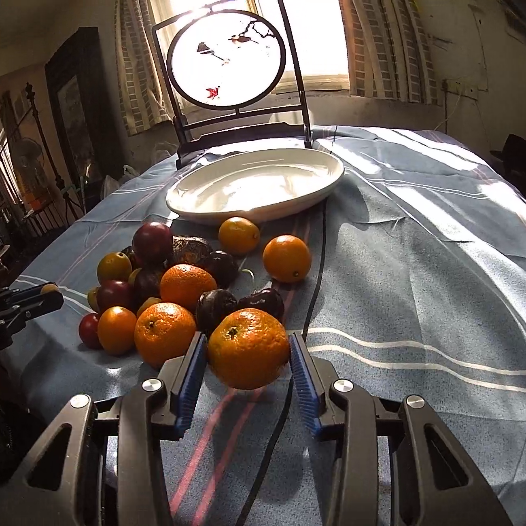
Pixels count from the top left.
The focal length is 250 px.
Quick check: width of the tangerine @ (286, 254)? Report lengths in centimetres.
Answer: 3.8 centimetres
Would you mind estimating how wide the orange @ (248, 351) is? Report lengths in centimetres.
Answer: 3.7 centimetres
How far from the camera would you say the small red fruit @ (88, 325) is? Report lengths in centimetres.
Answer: 17.5 centimetres
